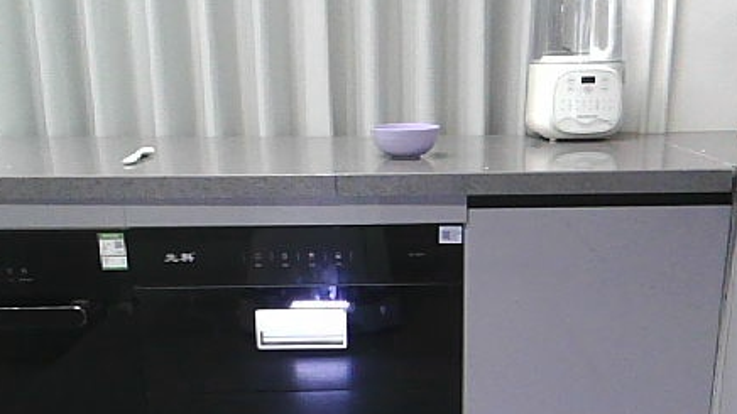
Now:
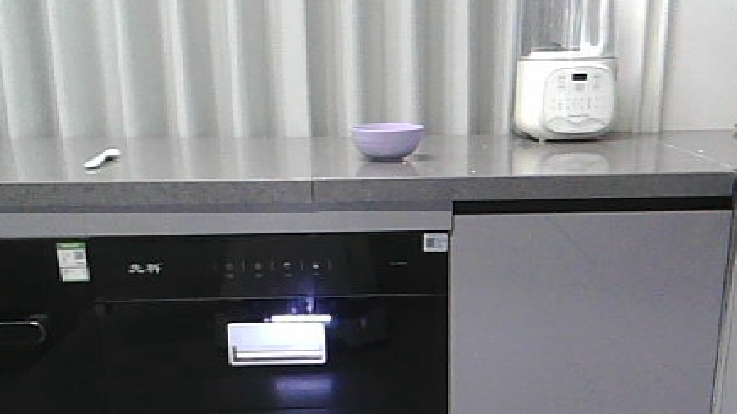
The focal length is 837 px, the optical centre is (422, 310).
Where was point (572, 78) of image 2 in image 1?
[581, 81]
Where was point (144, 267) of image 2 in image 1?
[178, 257]
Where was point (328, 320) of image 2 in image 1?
[349, 306]
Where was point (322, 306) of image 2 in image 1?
[343, 294]
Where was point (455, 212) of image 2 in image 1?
[469, 206]
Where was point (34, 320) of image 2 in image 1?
[76, 304]
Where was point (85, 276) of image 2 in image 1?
[124, 264]
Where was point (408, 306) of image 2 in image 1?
[423, 295]
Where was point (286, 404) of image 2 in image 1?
[309, 386]
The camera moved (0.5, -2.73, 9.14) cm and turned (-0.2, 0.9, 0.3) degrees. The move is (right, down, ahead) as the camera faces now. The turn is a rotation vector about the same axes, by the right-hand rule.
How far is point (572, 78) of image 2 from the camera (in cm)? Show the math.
Same point in image 1: (581, 81)
Lens distortion: small
Without the rotation = (581, 81) rotated by (0.2, -0.9, -0.3) degrees = (566, 78)
Disparity in x = 566 − 572 = -6 px, too small to triangulate
Depth by eye ≈ 169.0 cm
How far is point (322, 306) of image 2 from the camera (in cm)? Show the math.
Same point in image 1: (343, 294)
Lens distortion: small
Without the rotation = (343, 294) rotated by (0.2, -0.9, -0.3) degrees = (330, 291)
Disparity in y = 291 − 306 = -15 px
Pixels from centre = 291 − 310 = -19 px
Depth = (focal length × move down − pixels from centre × move ahead) / disparity = (837 × (-2.73) − (-19) × 9.14) / (-15) = (-2285.01 − (-173.66)) / (-15) = -2111.35 / (-15) = 140.8 cm
